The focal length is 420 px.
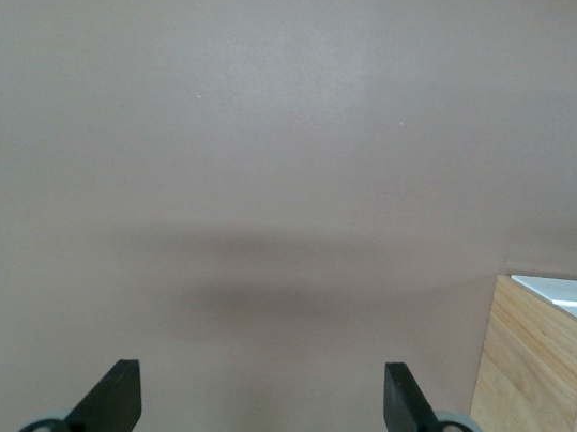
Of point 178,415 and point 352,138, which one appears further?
point 178,415

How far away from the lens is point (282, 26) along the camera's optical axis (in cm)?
53.3

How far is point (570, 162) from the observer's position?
0.578 meters

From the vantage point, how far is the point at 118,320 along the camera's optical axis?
1.979 feet

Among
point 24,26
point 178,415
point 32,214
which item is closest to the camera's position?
point 24,26

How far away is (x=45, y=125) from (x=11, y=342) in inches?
12.68

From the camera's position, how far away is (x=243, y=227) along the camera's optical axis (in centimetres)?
58.3

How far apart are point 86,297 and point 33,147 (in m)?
0.221

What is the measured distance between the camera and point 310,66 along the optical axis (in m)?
0.544

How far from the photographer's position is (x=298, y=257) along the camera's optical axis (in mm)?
593

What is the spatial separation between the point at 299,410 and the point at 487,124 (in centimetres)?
50.3

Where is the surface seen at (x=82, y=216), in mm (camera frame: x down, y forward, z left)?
(1, 573, 285)

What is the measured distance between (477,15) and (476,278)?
0.363 metres

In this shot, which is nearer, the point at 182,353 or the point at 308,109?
the point at 308,109

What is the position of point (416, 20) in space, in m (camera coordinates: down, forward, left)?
(-0.255, 0.537, -0.168)

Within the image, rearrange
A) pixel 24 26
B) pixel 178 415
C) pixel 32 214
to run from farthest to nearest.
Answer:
1. pixel 178 415
2. pixel 32 214
3. pixel 24 26

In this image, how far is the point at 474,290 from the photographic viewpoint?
2.003ft

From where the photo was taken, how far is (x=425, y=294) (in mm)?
609

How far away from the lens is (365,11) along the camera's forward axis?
53.3 cm

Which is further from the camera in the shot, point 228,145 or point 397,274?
point 397,274

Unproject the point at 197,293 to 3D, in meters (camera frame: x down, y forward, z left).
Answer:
(0.112, 0.599, 0.131)

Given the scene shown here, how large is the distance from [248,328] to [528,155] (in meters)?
0.469

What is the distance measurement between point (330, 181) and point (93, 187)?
324 mm
